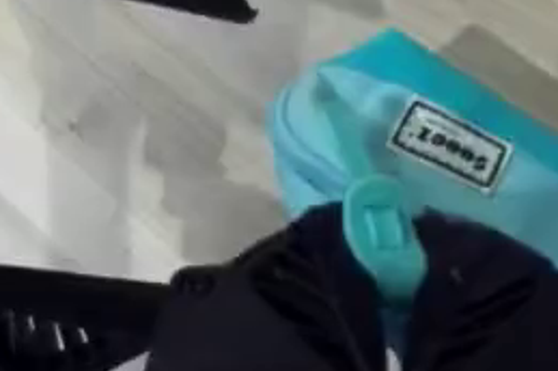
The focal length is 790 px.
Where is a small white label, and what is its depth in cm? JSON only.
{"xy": [455, 145], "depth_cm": 22.6}
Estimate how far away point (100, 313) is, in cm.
25.4
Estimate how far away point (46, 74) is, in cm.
42.7
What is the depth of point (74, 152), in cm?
42.5
